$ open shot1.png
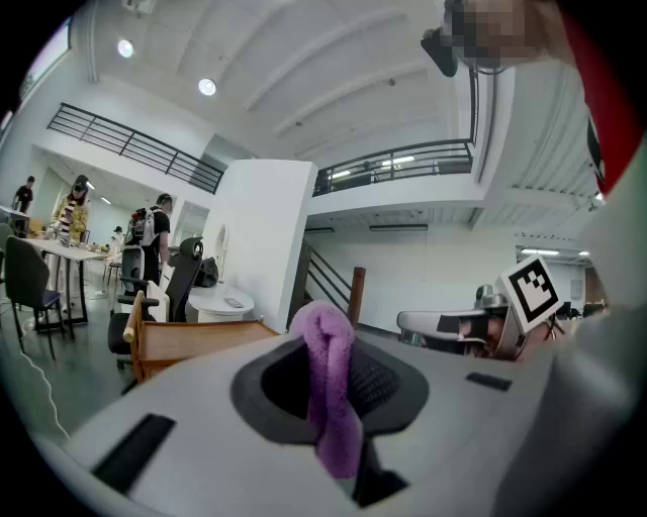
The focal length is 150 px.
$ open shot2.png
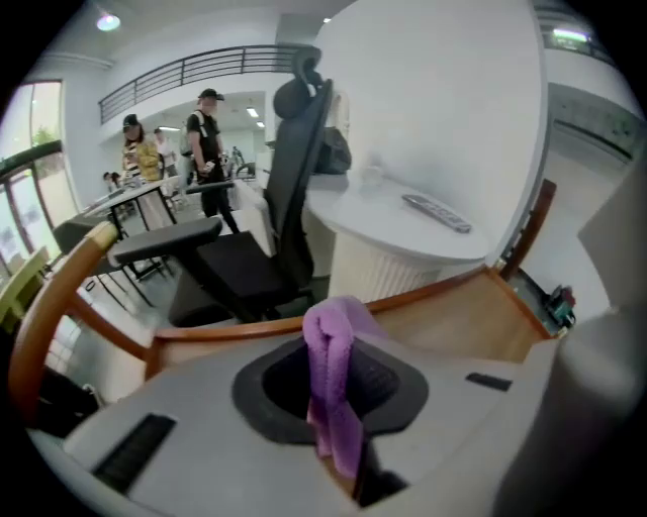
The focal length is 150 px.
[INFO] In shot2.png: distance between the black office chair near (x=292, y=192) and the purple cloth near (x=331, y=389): 1 ft.
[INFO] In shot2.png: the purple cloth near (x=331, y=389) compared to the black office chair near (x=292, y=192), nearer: The purple cloth.
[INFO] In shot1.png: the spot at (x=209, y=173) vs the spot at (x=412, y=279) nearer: The spot at (x=412, y=279).
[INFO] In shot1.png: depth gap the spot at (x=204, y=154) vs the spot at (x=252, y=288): 7 ft.
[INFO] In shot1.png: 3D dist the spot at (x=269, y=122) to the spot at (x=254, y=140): 3 ft.
